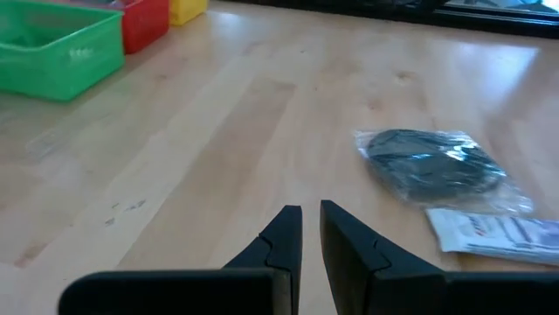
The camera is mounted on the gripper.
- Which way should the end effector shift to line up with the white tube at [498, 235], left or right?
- Right.
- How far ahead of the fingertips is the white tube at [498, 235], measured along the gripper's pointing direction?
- 4.1 cm.
